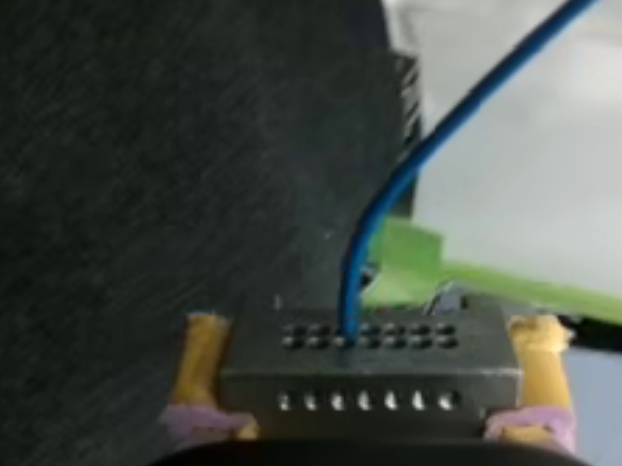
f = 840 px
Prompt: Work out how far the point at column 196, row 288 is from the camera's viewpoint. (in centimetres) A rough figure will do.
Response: 37 cm

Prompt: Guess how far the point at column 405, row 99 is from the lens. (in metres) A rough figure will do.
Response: 0.56 m

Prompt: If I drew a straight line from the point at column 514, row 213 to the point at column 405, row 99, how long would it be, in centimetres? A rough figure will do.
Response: 11 cm

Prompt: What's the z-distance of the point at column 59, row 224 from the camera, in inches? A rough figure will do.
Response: 13 in

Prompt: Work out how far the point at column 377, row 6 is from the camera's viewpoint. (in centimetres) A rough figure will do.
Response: 52 cm

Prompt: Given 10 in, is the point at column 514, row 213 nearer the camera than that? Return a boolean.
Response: False

